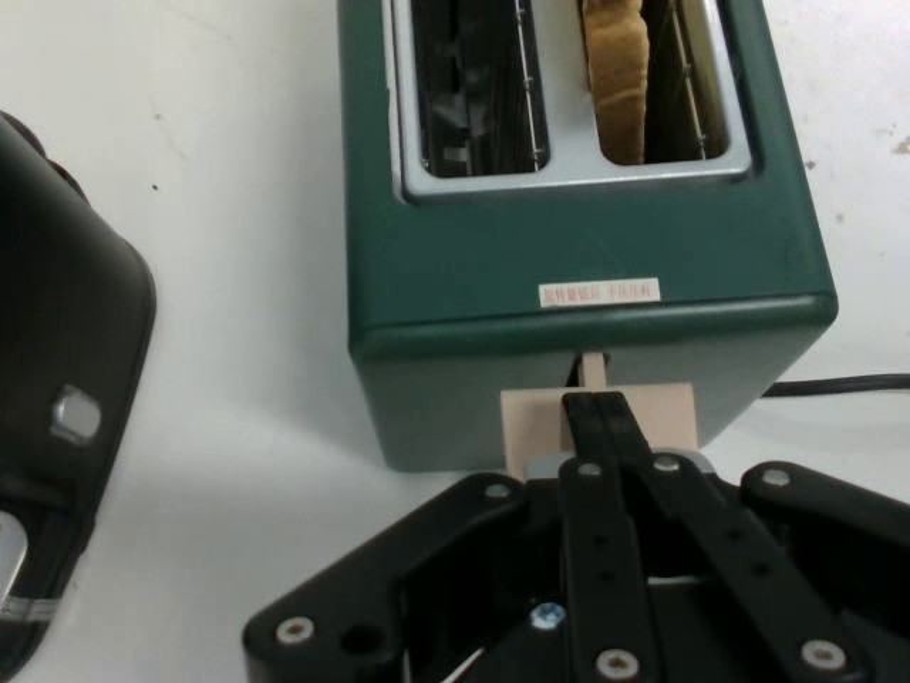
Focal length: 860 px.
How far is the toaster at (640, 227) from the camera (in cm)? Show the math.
Actual size ≈ 12.2 cm
Endpoints: (347, 236), (817, 222)
Size in the image = sqrt((817 - 347)^2 + (236 - 222)^2) = 470 px
Depth = focal length * actual size / size in the image = 860 * 12.2 / 470 = 22.3 cm
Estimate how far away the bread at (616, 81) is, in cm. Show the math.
Actual size ≈ 1.6 cm
Endpoints: (589, 85), (647, 78)
Size in the image = sqrt((647 - 589)^2 + (85 - 78)^2) = 58 px
Depth = focal length * actual size / size in the image = 860 * 1.6 / 58 = 23.7 cm
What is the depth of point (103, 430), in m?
0.341
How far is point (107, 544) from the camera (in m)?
0.349
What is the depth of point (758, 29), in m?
0.244
